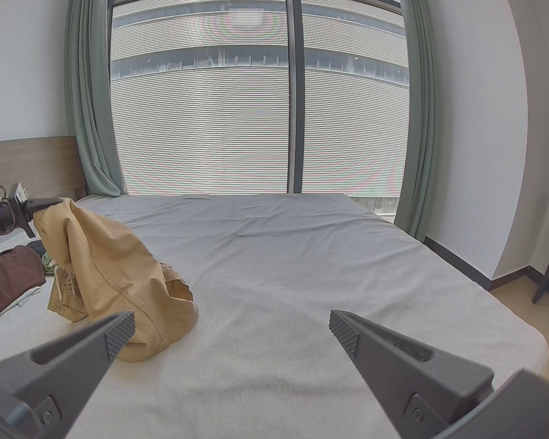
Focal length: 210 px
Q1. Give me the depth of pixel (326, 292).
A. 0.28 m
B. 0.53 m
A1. B.

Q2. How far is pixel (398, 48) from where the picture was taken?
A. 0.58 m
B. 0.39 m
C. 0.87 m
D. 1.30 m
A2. D.

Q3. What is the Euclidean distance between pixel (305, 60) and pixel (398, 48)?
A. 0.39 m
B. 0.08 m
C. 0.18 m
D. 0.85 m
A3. D.

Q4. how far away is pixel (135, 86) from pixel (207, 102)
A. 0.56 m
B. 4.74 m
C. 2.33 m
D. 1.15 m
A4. A.

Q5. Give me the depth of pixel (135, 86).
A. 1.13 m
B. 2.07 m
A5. A.

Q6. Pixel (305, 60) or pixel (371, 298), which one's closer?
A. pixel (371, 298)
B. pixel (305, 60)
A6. A.

